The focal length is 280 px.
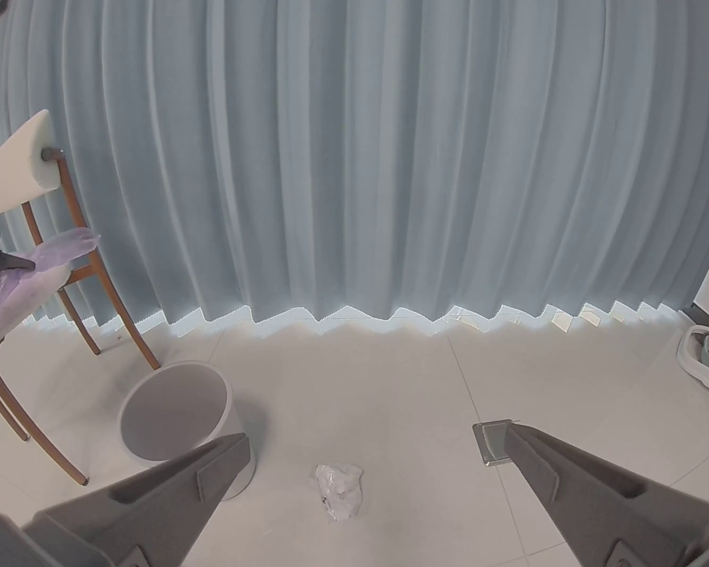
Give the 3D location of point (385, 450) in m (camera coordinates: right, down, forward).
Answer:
(0.063, 0.375, 0.554)

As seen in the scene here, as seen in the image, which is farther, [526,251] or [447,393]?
[526,251]

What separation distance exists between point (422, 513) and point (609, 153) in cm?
105.8

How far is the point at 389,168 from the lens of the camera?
68.0 cm

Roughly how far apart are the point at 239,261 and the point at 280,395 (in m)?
0.41

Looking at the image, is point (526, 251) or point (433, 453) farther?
point (526, 251)

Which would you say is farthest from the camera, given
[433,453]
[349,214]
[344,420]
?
[349,214]

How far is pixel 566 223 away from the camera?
70.9cm

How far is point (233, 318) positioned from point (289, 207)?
18.97 inches

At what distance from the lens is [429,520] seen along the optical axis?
410mm

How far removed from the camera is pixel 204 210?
0.79 metres

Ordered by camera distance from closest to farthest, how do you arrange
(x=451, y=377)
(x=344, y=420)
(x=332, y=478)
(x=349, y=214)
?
(x=332, y=478), (x=344, y=420), (x=451, y=377), (x=349, y=214)

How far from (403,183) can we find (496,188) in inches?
10.68

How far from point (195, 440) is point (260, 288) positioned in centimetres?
49.3

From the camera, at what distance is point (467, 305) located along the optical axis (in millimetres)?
922

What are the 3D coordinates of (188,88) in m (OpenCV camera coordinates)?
(-0.459, -0.532, 0.607)

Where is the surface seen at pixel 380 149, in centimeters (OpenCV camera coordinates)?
(6.1, -34.0, 66.4)

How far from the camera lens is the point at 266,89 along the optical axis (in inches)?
25.00

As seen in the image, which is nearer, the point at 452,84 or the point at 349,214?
the point at 452,84

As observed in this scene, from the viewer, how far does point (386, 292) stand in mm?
874

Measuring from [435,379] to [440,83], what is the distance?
776mm

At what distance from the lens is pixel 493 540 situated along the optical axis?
350mm

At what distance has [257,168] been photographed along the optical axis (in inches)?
28.49
